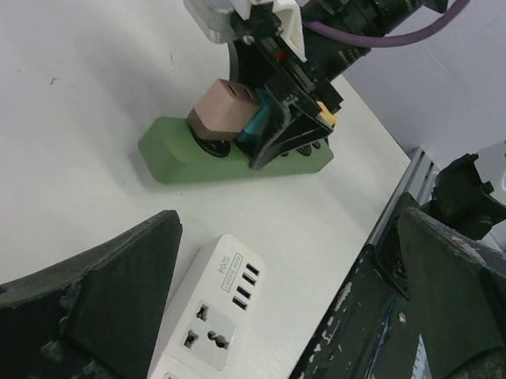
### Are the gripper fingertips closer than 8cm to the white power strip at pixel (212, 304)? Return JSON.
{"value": false}

